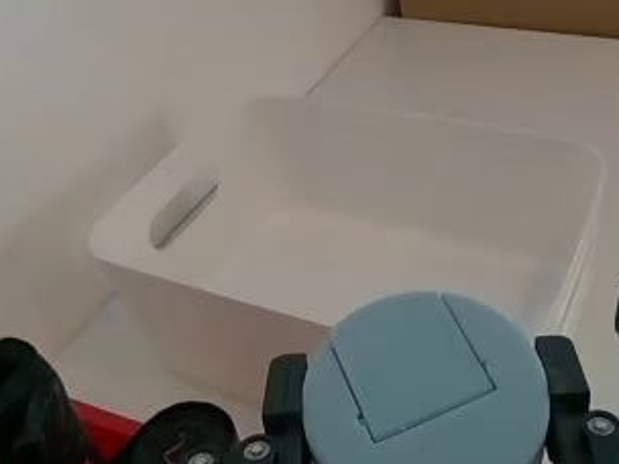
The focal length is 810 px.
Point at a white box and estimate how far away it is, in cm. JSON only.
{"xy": [302, 208], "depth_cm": 66.5}
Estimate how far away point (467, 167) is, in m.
0.578
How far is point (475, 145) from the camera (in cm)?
56.5
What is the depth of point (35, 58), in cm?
53.7
